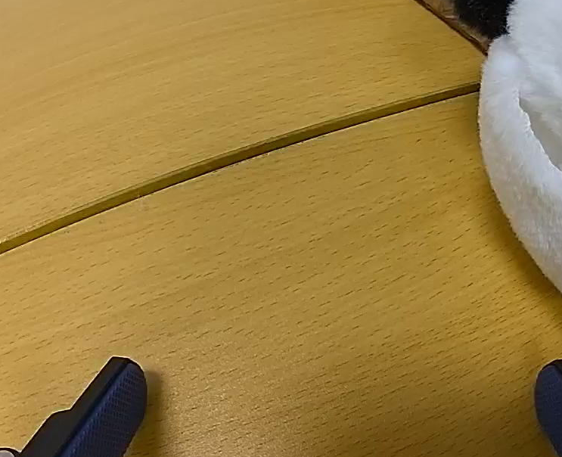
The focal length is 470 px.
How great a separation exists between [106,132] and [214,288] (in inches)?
3.56

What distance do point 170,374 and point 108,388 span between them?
28mm

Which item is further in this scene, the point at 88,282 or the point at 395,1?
the point at 395,1

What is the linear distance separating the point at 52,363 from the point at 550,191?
146 mm

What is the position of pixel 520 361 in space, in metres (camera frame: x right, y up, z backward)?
(0.066, -0.038, -0.114)

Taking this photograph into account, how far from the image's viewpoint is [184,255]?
0.145m

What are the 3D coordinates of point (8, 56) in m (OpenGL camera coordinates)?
(-0.172, 0.104, -0.240)

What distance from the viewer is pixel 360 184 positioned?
0.507ft

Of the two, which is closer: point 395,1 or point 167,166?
point 167,166

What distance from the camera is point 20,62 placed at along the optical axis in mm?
231

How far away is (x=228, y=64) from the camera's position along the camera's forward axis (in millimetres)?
201

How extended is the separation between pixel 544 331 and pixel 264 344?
81 millimetres

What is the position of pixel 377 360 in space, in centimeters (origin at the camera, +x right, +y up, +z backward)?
(2.5, -3.6, -12.0)

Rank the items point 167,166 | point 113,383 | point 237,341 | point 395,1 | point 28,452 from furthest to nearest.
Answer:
1. point 395,1
2. point 167,166
3. point 237,341
4. point 113,383
5. point 28,452

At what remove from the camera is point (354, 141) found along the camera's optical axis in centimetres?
16.6

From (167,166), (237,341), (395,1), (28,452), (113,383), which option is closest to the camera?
(28,452)

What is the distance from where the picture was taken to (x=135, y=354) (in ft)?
0.418

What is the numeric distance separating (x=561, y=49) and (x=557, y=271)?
5.6 centimetres

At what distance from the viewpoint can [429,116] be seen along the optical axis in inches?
6.77

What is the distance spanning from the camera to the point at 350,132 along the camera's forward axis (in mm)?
169

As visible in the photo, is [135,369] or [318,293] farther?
[318,293]

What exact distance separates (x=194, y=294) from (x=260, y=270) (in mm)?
21

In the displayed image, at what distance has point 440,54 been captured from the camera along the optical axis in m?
0.193
